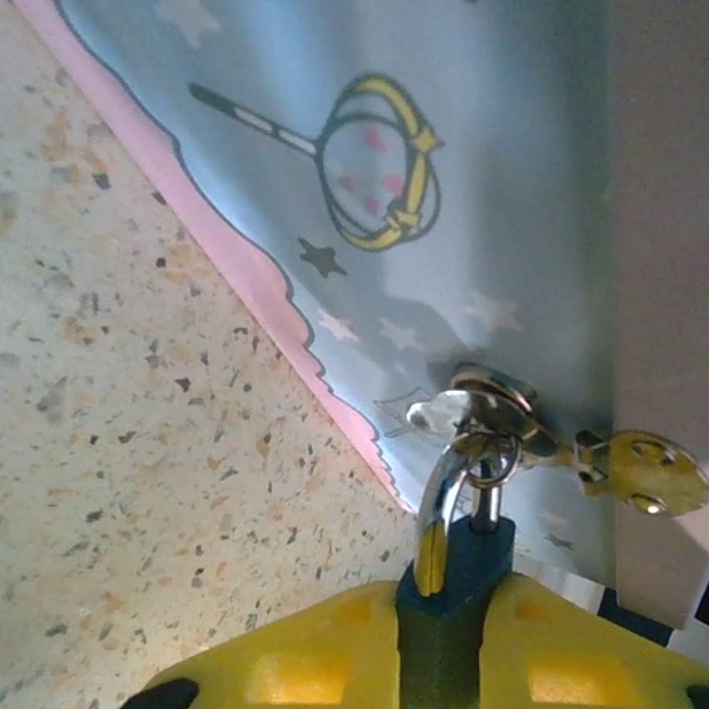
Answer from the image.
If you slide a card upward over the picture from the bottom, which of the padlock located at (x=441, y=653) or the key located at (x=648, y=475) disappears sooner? the padlock
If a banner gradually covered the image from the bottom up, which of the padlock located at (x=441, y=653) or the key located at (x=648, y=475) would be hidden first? the padlock
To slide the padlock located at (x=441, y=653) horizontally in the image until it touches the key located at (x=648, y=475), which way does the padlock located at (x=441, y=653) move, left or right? right
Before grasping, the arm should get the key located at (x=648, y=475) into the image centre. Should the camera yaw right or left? right
